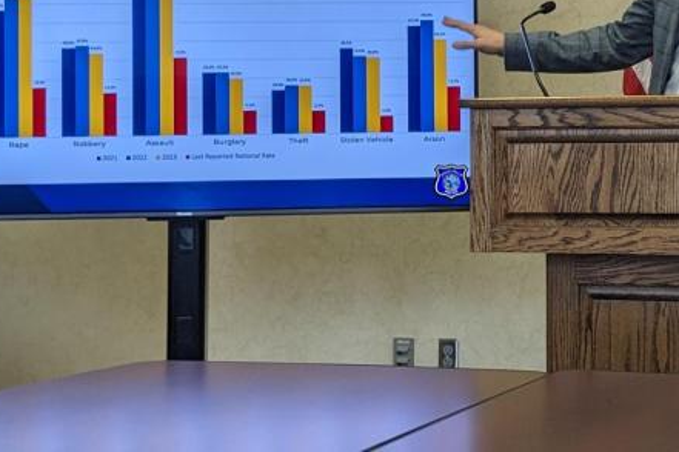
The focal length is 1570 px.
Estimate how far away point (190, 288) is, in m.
3.64
